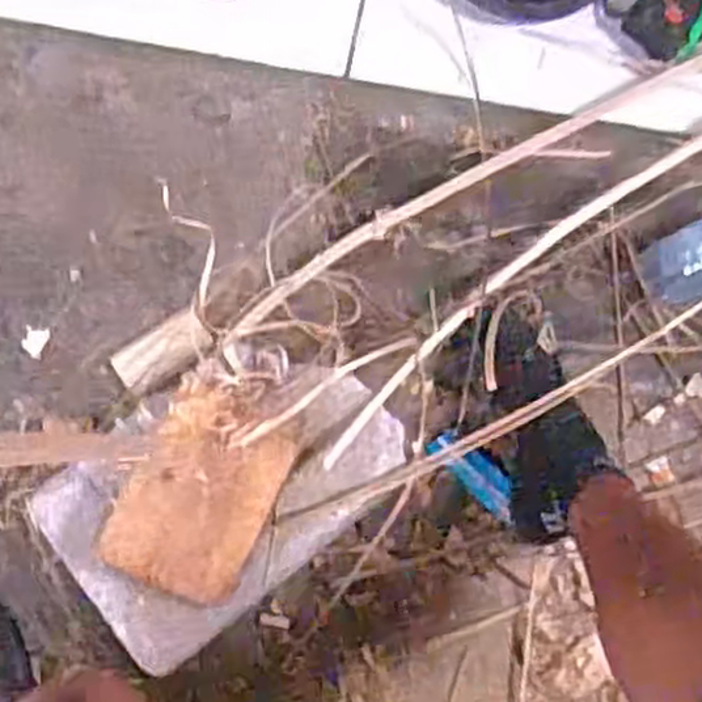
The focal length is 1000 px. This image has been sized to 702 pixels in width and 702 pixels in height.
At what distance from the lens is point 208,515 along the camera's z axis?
831mm

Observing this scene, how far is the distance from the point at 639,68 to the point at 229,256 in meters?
0.479

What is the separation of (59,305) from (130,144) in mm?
188

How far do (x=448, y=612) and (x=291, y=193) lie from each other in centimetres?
45.0

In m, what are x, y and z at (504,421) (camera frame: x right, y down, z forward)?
(0.149, 0.068, 0.959)

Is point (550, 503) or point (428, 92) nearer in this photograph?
point (550, 503)

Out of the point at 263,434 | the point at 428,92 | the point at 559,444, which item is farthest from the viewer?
the point at 428,92

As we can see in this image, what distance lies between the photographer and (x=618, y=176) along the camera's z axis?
1028 mm

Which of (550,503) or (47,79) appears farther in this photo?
(47,79)

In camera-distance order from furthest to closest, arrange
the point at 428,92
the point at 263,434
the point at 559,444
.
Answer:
1. the point at 428,92
2. the point at 559,444
3. the point at 263,434

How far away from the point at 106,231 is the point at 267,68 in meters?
0.243

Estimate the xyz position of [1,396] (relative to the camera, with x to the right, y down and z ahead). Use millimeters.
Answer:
(-344, 45, 986)

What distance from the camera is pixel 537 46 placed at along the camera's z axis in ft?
3.493

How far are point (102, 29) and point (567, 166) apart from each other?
1.679 ft

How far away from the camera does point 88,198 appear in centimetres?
105.4

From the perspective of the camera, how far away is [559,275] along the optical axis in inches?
39.75

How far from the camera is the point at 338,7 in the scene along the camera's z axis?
108.0 cm

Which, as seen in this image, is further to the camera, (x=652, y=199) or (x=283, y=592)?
(x=652, y=199)

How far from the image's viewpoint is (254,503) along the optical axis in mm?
851

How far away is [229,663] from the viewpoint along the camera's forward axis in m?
0.890

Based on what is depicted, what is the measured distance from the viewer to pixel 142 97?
106.5 cm

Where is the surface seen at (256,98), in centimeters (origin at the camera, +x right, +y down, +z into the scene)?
(-10.1, -26.8, 105.9)

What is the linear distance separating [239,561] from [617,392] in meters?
0.401
